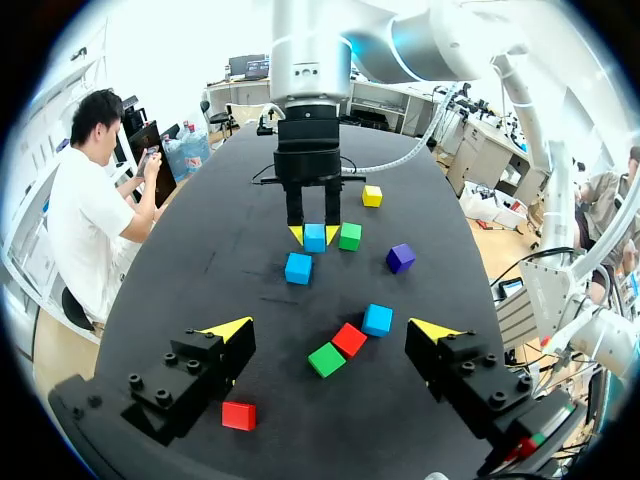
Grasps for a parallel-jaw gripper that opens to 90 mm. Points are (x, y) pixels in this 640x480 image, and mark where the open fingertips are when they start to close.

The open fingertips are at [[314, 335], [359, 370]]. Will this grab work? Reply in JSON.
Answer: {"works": true}

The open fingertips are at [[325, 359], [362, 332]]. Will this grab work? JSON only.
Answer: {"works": false, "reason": "finger_hits_object"}

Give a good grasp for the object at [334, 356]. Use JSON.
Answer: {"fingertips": [[321, 338], [352, 368]]}

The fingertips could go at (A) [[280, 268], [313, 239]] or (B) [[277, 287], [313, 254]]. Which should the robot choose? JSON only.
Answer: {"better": "B", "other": "slips"}

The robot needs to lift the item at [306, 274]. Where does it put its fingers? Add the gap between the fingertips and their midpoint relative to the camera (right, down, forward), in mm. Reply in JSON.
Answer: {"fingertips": [[281, 269], [317, 276]], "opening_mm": 53, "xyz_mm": [-43, 40, 294]}

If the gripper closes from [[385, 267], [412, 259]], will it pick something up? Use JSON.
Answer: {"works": true}

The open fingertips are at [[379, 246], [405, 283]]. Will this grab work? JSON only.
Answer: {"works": true}

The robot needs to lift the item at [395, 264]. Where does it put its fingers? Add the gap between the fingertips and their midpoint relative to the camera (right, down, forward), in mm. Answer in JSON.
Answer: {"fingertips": [[387, 251], [398, 276]], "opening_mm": 49, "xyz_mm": [99, 30, 317]}

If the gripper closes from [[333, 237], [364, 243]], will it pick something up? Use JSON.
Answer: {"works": true}

